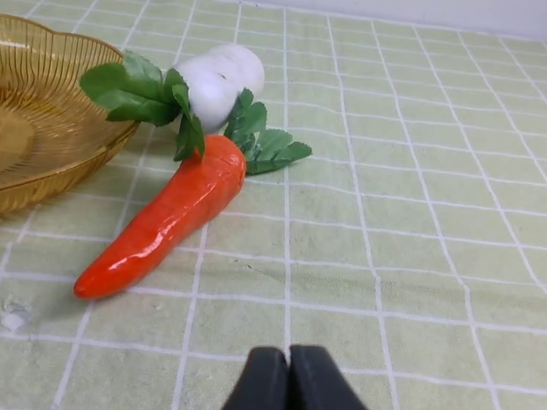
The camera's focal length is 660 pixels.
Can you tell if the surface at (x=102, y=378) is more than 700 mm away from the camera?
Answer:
Nope
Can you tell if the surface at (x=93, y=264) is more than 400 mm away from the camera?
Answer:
Nope
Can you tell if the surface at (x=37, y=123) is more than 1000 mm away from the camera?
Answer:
Nope
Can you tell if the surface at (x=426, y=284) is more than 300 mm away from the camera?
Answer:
Yep
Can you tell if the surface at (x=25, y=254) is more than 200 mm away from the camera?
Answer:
Yep
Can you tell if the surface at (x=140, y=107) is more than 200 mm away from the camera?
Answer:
Yep
